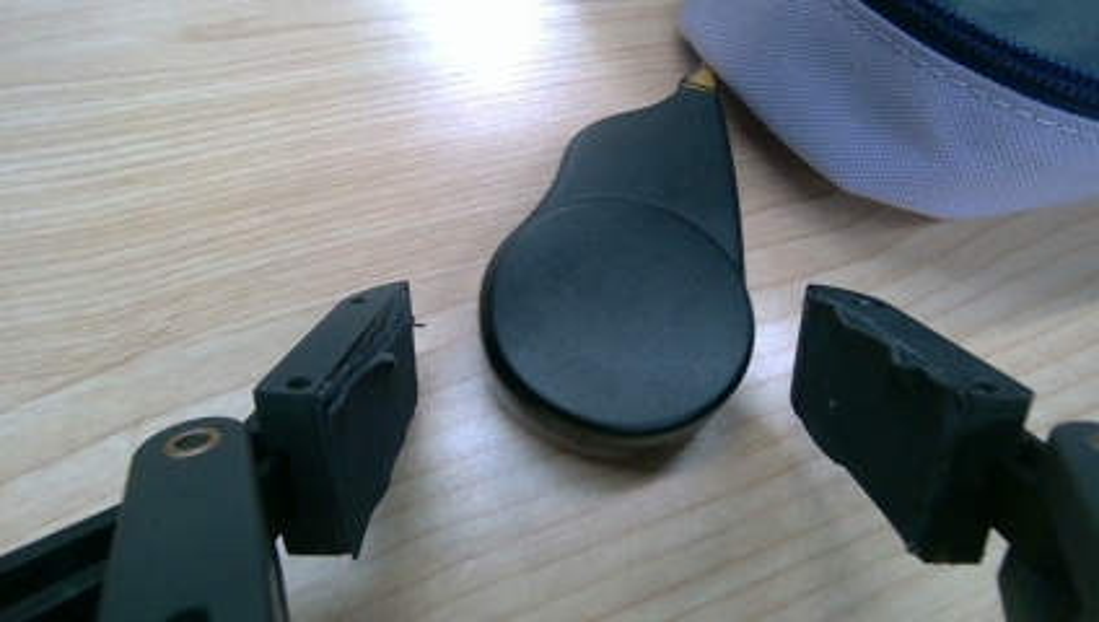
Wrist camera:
will need to grip the black correction tape dispenser seen at (x=615, y=304), how wide is it
[A] 2.7 inches [B] 1.8 inches [C] 1.2 inches
B
